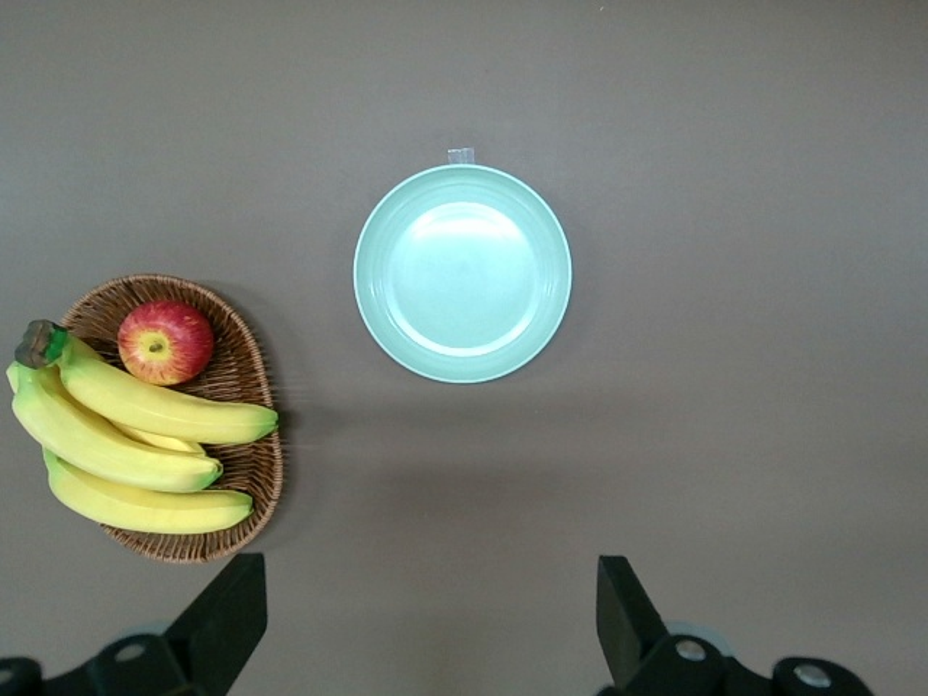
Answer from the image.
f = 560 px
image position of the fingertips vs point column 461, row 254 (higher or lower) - lower
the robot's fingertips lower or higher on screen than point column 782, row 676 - higher
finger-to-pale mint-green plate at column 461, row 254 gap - 39 cm
